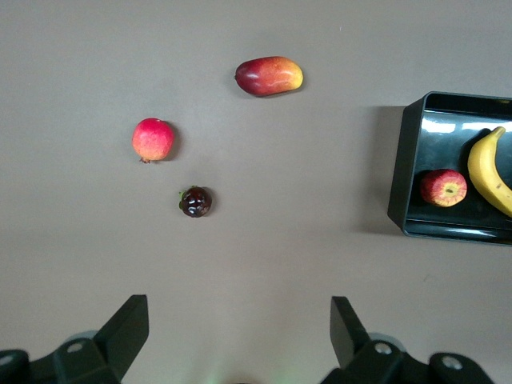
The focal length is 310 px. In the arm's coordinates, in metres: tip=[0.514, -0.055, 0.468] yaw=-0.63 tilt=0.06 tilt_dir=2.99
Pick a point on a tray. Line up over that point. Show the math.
Tray: at (412, 172)
Where the gripper would land: (266, 199)
Error right in the image ≈ 0.246 m
Error up in the image ≈ 0.055 m
Image right, in the arm's axes = (cos(yaw), sin(yaw)) = (cos(-0.63), sin(-0.63)) = (0.808, -0.589)
Image up, in the arm's axes = (-sin(yaw), cos(yaw)) = (0.589, 0.808)
Move = error right × image right + error up × image up = 0.246 × (0.808, -0.589) + 0.055 × (0.589, 0.808) = (0.231, -0.100) m
Target = tip + move = (0.514, -0.055) + (0.231, -0.100) = (0.745, -0.155) m
Distance to move = √(0.231² + (-0.100)²) = 0.252 m
Already lined up (within 0.02 m)? 0.252 ≥ 0.02, so no
